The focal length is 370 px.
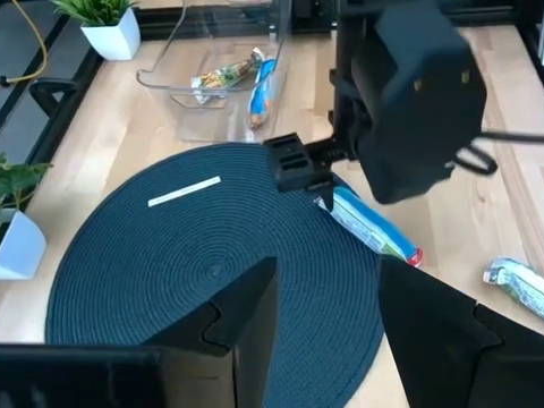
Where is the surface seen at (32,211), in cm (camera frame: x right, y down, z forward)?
(-32.2, 1.0, 49.8)

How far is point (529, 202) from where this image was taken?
0.42m

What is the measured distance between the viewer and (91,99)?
61.8 centimetres

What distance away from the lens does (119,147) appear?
54.7cm

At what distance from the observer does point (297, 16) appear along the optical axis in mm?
636

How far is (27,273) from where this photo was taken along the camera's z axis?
0.43m

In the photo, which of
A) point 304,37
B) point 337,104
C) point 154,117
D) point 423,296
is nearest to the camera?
point 423,296

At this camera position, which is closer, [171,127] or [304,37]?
[171,127]

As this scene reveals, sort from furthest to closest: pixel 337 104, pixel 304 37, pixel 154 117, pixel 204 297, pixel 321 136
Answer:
1. pixel 304 37
2. pixel 154 117
3. pixel 321 136
4. pixel 204 297
5. pixel 337 104

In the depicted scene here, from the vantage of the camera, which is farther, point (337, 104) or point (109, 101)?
point (109, 101)

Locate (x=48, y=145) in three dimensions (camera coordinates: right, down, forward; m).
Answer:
(-0.331, -0.086, 0.548)

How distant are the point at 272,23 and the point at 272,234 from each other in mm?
430

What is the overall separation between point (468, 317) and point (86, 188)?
0.53 meters

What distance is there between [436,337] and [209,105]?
0.55 m

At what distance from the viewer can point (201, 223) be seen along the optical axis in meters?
0.45

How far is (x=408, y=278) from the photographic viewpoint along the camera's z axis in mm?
86

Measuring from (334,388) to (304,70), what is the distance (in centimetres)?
47.0

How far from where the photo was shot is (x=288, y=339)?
363mm

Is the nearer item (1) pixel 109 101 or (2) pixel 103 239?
(2) pixel 103 239

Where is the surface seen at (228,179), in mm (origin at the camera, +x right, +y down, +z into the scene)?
(-58, -32, 489)

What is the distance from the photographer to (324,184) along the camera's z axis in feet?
1.09

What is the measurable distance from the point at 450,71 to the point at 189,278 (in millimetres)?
330

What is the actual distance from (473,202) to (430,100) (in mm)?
286
